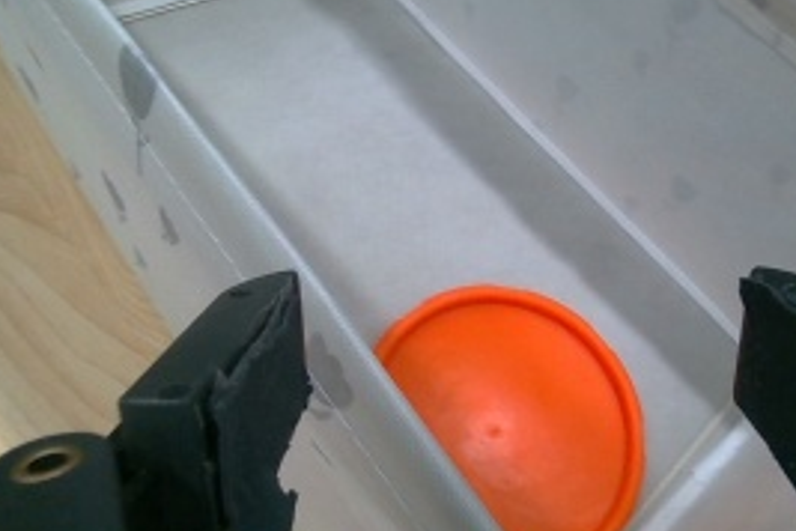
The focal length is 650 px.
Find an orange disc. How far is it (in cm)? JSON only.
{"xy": [517, 428], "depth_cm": 33.8}
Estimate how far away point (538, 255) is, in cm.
40.9
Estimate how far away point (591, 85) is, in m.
0.413
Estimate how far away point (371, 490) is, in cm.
15.8
